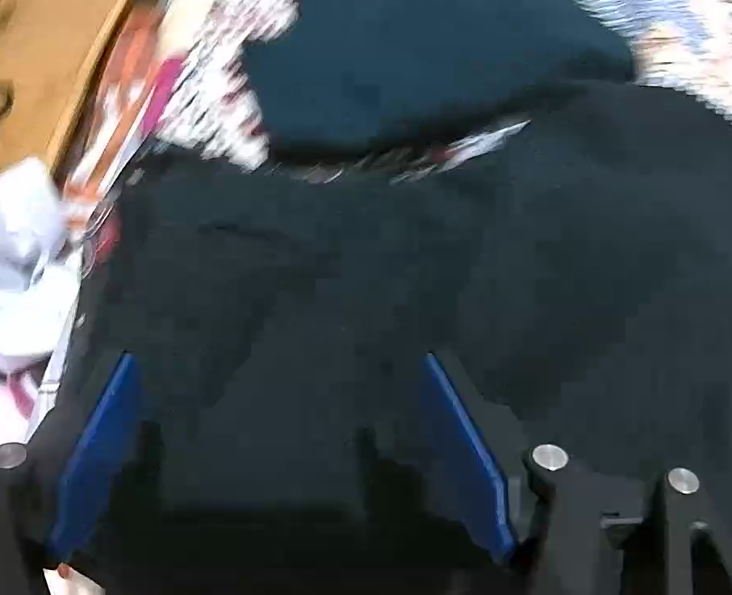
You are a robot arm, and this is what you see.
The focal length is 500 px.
- Range to the main black panel at (519, 292) (inches)? Leave out the unit.
= 7.1
- How far does the camera sit from the spot at (680, 140) (inches)? Leave out the unit.
= 7.8
